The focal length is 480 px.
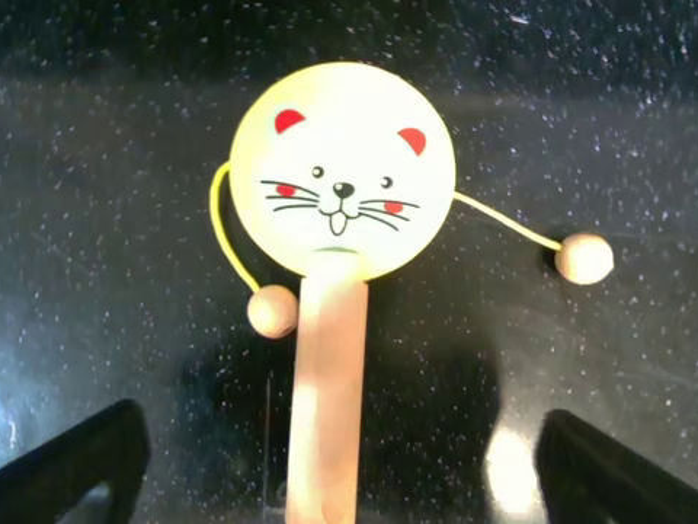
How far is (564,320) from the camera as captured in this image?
0.114 m

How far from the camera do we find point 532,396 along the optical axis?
11.3 cm

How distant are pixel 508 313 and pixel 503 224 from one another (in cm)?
2.1

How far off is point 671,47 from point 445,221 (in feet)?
0.234

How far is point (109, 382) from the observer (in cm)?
11.0

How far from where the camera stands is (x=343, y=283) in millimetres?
101

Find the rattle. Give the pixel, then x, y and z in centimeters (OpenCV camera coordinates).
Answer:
(343, 172), at (-0.1, -1.8, 9.8)

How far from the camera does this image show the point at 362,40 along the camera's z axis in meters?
0.115

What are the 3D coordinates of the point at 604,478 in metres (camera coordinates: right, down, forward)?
(0.037, 0.031, 0.068)

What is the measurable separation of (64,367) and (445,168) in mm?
98

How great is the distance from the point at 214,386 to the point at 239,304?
0.020 meters

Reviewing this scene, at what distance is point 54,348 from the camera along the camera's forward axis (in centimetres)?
11.0

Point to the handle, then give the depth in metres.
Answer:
(322,408), 0.099 metres

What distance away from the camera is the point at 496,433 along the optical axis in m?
0.113

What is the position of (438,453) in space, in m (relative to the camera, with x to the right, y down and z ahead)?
(0.021, 0.045, 0.112)

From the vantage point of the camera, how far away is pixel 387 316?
0.370 ft
